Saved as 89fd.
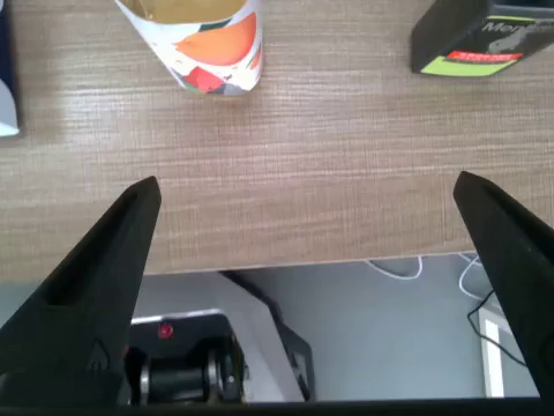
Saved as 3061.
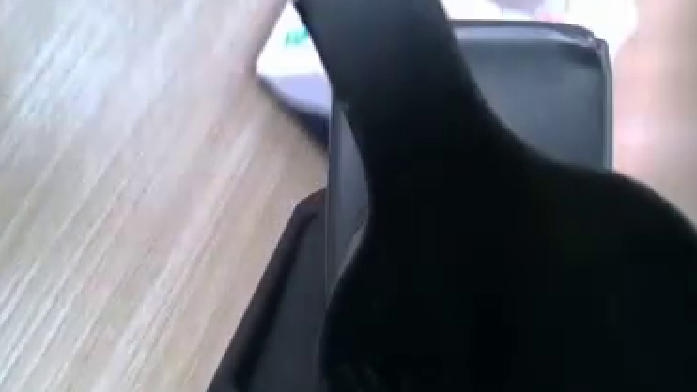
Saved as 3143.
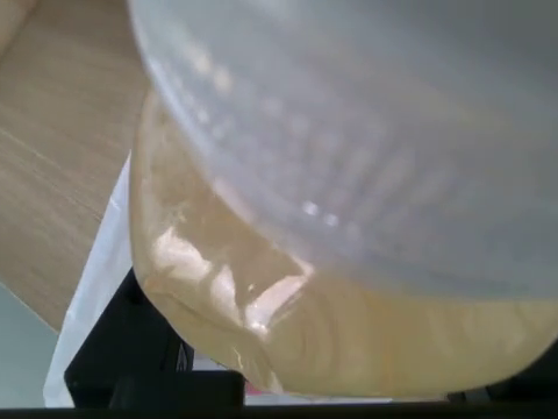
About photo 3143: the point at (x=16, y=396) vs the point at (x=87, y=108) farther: point at (x=16, y=396)
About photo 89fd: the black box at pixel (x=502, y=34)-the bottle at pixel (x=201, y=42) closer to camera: bottle
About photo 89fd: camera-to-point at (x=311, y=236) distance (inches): 10.9
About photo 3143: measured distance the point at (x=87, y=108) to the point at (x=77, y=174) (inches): 3.2
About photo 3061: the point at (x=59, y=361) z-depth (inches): 10.8
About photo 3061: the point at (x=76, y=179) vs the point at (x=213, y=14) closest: point at (x=76, y=179)
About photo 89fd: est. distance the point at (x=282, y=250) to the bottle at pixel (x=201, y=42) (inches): 6.2
